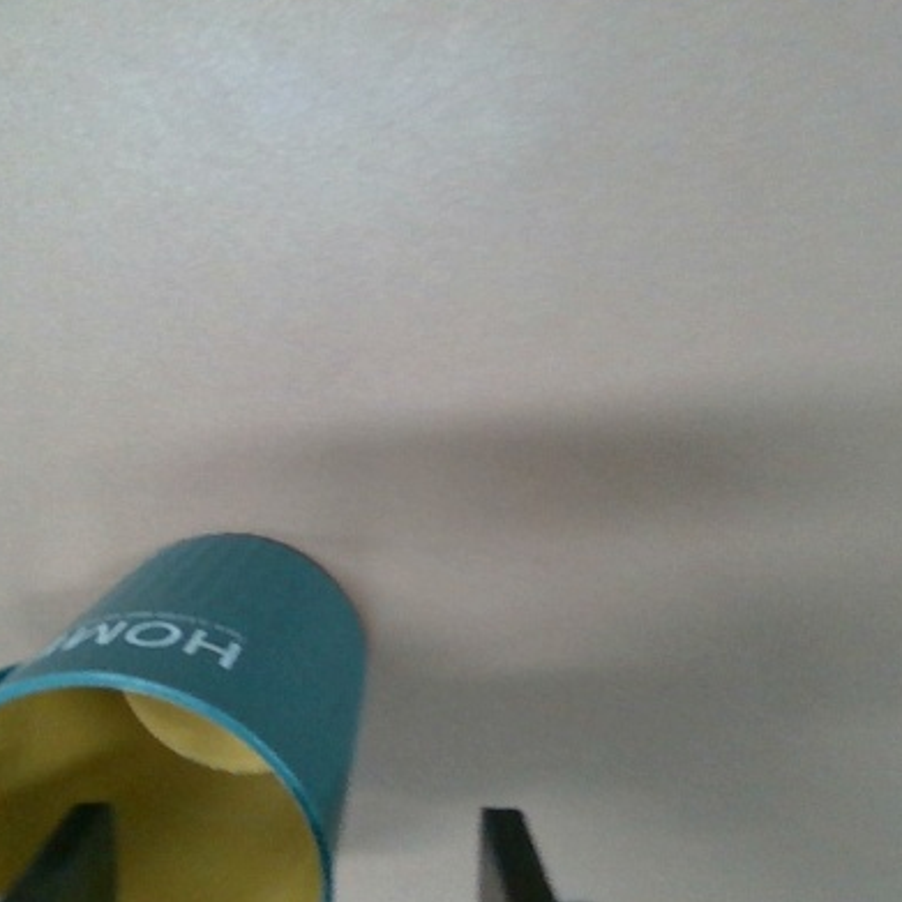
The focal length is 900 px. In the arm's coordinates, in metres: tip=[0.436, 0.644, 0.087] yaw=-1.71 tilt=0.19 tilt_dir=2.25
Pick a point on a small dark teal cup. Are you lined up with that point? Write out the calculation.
Small dark teal cup: at (197, 702)
Going straight down, the gripper lands at: (346, 709)
Offset right in the image ~ -0.016 m
Offset up in the image ~ 0.031 m
Image right, in the arm's axes = (cos(yaw), sin(yaw)) = (cos(-1.71), sin(-1.71)) = (-0.139, -0.990)
Image up, in the arm's axes = (-sin(yaw), cos(yaw)) = (0.990, -0.139)
Move = offset right * image right + offset up * image up = -0.016 * (-0.139, -0.990) + 0.031 * (0.990, -0.139) = (0.033, 0.012) m
New position = tip + move = (0.436, 0.644) + (0.033, 0.012) = (0.469, 0.656) m
Length of the move = sqrt(0.033**2 + 0.012**2) = 0.035 m
Lined up (within 0.02 m)? 0.035 >= 0.02, so no
